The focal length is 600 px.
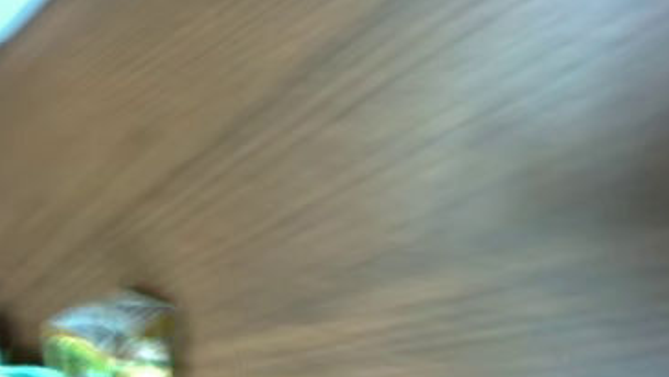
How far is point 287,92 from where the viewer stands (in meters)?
0.273

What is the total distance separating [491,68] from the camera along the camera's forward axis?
0.236 meters

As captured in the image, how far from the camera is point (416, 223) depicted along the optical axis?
0.846ft

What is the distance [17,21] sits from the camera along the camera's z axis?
0.330 m

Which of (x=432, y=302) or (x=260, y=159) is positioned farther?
(x=260, y=159)

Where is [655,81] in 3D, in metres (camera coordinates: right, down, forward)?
(0.109, -0.036, 0.215)

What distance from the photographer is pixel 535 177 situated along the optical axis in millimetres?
235

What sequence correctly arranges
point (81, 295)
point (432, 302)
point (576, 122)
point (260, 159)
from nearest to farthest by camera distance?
1. point (576, 122)
2. point (432, 302)
3. point (260, 159)
4. point (81, 295)

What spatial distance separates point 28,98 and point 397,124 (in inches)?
8.96

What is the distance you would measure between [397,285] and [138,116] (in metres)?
0.161

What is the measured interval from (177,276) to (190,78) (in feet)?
0.349

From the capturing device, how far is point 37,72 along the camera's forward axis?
33.7 centimetres

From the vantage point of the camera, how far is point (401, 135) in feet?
0.834

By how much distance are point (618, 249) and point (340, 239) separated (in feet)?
0.367

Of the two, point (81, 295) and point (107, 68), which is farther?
point (81, 295)

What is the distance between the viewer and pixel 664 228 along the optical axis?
0.723ft

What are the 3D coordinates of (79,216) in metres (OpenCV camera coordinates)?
(-0.151, 0.016, 0.341)

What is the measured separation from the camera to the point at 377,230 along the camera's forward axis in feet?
0.871

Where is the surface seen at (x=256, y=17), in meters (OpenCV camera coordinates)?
(-0.036, -0.077, 0.273)

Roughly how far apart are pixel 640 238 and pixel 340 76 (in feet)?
0.434

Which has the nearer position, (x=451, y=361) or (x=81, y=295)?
(x=451, y=361)

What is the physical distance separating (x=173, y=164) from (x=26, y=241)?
137 mm

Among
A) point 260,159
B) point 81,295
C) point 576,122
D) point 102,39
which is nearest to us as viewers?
point 576,122
